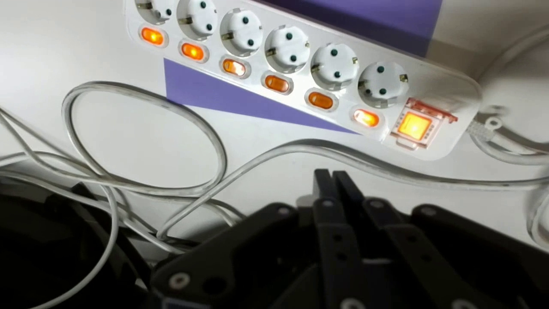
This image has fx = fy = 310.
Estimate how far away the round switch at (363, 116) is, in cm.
27.4
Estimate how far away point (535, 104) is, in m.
0.270
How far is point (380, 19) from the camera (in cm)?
27.2
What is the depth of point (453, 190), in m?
0.321
